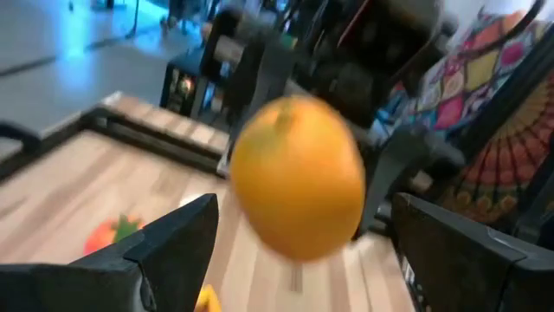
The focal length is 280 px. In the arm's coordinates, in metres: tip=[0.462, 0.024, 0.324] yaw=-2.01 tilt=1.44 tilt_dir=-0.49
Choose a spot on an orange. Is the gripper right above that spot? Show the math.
Orange: pixel (298, 177)
Where the gripper would land: (305, 207)
Gap right in the image ≈ -0.010 m
Gap up in the image ≈ -0.007 m (measured in the arm's xy plane; from this camera angle, the point appears above the landing spot)
Image right, in the arm's axes = (cos(yaw), sin(yaw)) = (cos(-2.01), sin(-2.01)) = (-0.425, -0.905)
Image up, in the arm's axes = (-sin(yaw), cos(yaw)) = (0.905, -0.425)
Move = gap right * image right + gap up * image up = -0.010 * (-0.425, -0.905) + (-0.007) * (0.905, -0.425) = (-0.002, 0.012) m
Target = tip + move = (0.462, 0.024) + (-0.002, 0.012) = (0.460, 0.036) m
Length of the move = sqrt((-0.002)^2 + 0.012^2) = 0.012 m
Lined up (within 0.02 m)? 0.012 < 0.02, so yes
